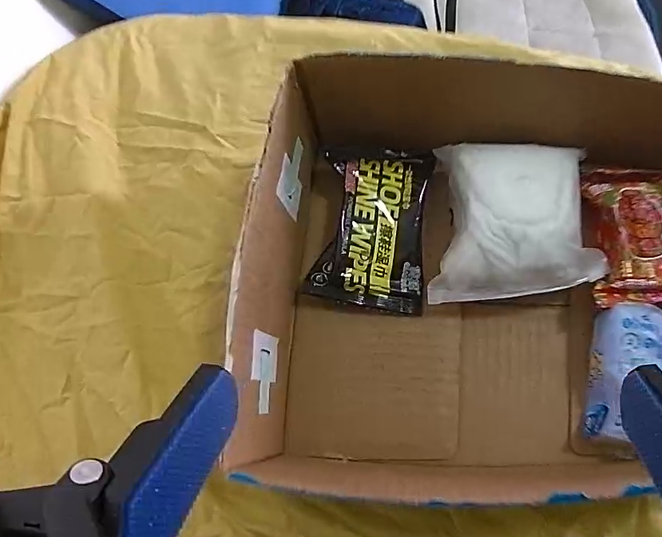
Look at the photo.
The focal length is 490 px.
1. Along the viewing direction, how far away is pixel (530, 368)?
About 31.9 cm from the camera.
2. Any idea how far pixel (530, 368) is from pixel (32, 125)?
It's about 49.6 cm.
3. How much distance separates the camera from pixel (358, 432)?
Close to 32.3 cm.
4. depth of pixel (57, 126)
It's 41.4 cm away.
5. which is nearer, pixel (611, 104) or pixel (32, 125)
Should be pixel (611, 104).
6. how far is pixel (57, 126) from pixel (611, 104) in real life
Around 48.0 cm, point to point.
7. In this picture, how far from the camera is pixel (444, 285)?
The depth is 31.4 cm.
